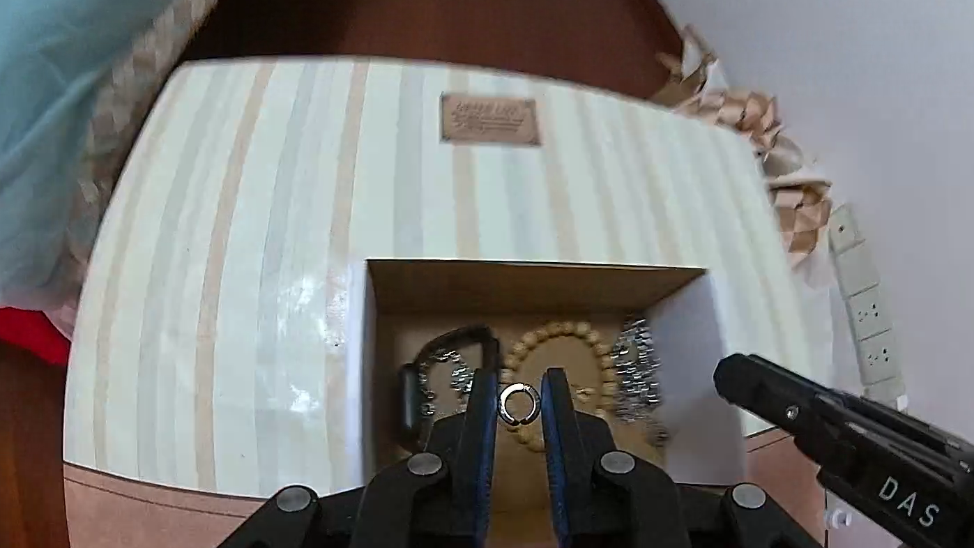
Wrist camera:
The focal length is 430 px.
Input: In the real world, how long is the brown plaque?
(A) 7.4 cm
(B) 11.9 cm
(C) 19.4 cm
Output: A
